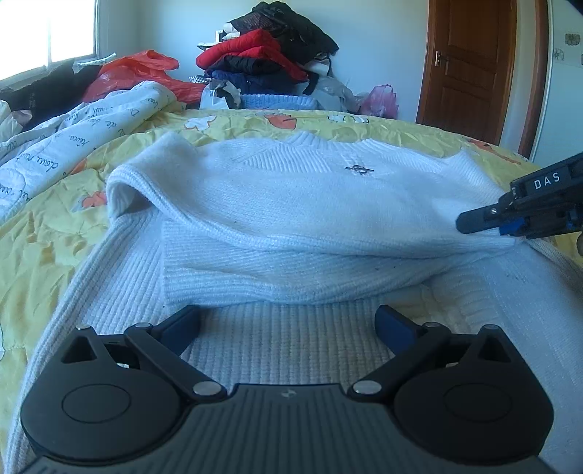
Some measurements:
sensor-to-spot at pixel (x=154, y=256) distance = 6.9 inches.
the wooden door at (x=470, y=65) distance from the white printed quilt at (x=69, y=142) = 104.0 inches.
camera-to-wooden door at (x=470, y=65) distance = 62.2 inches.
